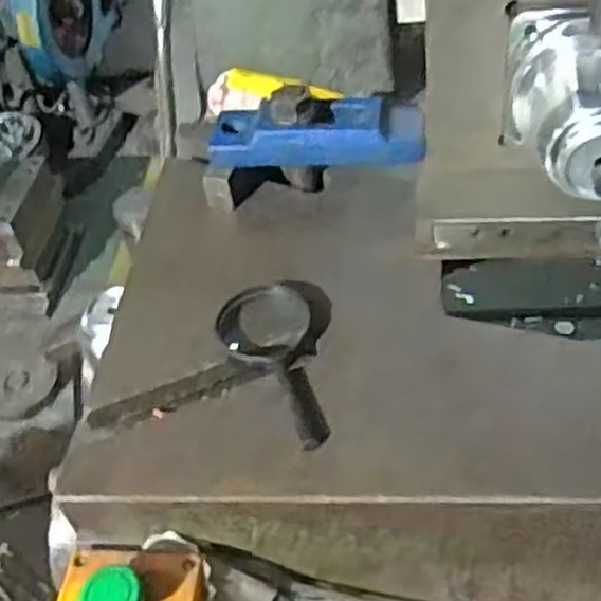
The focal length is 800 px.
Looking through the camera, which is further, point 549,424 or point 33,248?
point 33,248

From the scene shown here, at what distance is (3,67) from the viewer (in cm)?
178.3

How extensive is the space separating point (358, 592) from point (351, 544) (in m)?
0.063

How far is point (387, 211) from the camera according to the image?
1.971ft

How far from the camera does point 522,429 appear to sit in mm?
452

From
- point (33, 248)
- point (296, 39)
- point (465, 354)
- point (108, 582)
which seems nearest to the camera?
point (108, 582)

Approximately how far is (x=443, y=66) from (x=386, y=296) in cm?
15.5

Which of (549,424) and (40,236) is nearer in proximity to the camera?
(549,424)

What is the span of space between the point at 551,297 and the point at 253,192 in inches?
9.89

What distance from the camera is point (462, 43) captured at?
1.634ft

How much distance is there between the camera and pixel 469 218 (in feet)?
1.758

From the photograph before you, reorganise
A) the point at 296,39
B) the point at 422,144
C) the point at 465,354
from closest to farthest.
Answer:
1. the point at 465,354
2. the point at 422,144
3. the point at 296,39

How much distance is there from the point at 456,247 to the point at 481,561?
20.0 centimetres

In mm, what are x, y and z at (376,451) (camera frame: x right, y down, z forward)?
(43, 86, 457)

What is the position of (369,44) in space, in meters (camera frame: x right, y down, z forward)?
(0.058, -0.214, 0.665)

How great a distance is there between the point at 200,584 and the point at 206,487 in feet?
0.177

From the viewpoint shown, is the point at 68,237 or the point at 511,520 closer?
the point at 511,520

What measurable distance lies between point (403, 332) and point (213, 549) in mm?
177

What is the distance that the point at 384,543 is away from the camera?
46.8cm

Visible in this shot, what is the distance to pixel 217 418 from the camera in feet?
1.588

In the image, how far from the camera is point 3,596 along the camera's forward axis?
2.501 ft

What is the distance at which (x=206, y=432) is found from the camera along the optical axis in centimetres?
48.0

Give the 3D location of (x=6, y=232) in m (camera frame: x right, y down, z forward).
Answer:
(-0.553, -0.129, 1.522)
